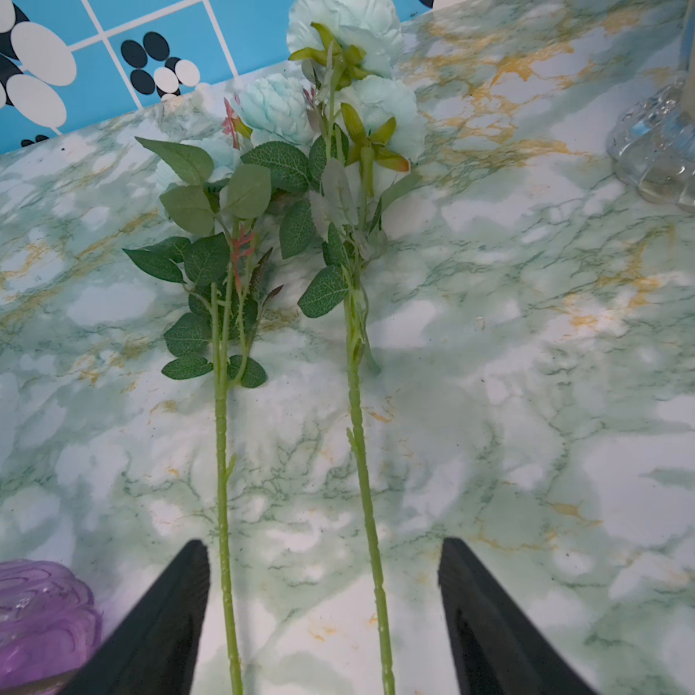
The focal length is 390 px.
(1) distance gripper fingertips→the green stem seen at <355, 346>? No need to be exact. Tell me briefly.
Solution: 134 mm from the fingertips.
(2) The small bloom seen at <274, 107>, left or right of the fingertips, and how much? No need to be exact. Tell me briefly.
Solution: Roughly 30 mm to the left.
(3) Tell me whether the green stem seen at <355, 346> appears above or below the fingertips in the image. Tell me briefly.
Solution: In the image, the green stem seen at <355, 346> is above the fingertips.
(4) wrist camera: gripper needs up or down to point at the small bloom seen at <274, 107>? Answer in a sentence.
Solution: The gripper should go up.
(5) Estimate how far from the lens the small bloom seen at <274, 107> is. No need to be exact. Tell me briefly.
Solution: Estimated at 272 mm.
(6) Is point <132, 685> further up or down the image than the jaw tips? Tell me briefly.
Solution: In the image, point <132, 685> appears further down.
